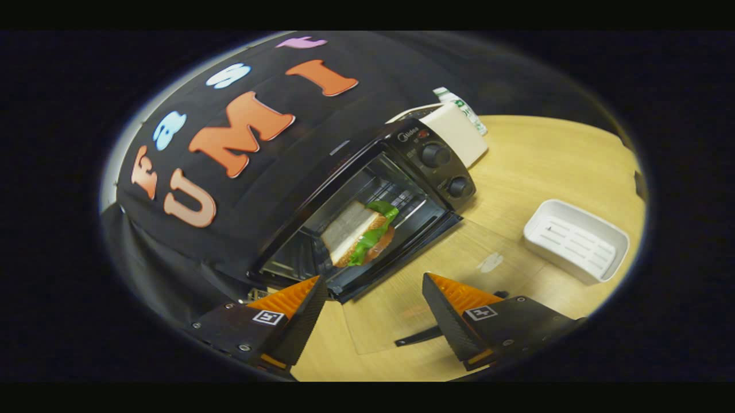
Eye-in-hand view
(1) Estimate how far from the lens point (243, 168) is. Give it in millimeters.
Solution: 538 millimeters.
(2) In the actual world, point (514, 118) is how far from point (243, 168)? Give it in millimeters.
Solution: 819 millimeters.
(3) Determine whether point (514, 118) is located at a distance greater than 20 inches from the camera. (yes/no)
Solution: No.
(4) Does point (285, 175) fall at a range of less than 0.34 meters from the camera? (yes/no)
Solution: No.
